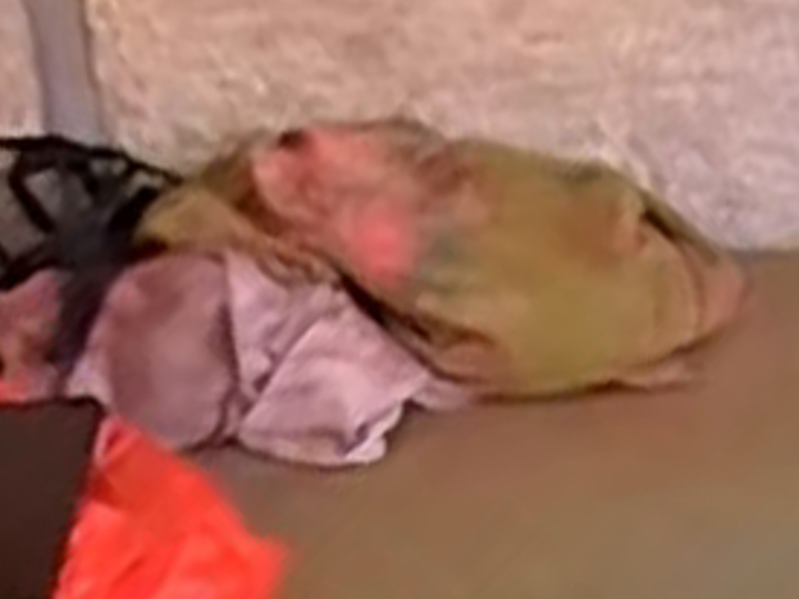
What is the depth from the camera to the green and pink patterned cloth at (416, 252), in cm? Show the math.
Opposite edges: (216, 157), (690, 376)
Physical size across the view: about 25.7 cm
Apparent size = sqrt((690 - 216)^2 + (376 - 157)^2) = 522 px
Focal length: about 2210 px
Distance = focal length * physical size / apparent size = 2210 * 25.7 / 522 = 108.8 cm
